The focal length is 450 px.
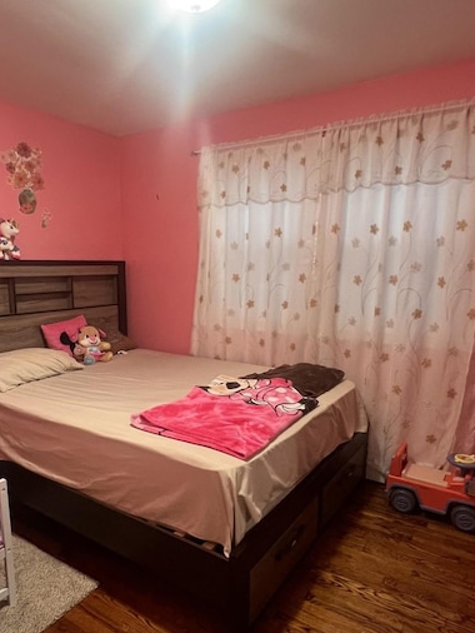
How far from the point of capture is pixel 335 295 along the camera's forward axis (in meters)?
3.01

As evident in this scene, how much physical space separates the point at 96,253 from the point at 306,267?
184 centimetres

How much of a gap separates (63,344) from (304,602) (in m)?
2.36

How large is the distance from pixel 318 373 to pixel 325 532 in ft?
2.96

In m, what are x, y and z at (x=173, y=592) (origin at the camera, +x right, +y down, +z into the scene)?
(-0.29, 1.24, 1.91)

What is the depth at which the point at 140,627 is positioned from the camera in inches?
67.1

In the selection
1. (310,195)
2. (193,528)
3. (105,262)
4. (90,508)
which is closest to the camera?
(193,528)

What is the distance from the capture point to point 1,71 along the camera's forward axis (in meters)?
2.60

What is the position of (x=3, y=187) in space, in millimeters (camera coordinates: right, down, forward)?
(-1646, -895, 3069)

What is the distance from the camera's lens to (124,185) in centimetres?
398

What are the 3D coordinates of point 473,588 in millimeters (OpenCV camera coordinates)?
(1065, 1244, 2035)

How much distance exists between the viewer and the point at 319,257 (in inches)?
119

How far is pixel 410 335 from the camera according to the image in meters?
2.80

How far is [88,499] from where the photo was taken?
1.97m

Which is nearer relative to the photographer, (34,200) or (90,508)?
(90,508)

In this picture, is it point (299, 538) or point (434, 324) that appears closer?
point (299, 538)

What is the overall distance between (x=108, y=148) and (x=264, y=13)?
7.08 feet

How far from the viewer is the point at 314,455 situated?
2.20 metres

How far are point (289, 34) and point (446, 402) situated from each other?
7.15 feet

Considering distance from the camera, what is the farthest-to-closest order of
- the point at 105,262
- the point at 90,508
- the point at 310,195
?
the point at 105,262
the point at 310,195
the point at 90,508

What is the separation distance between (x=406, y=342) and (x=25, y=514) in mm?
2452

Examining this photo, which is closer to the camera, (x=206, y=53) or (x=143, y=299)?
(x=206, y=53)

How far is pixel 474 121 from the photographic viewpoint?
2.58 metres
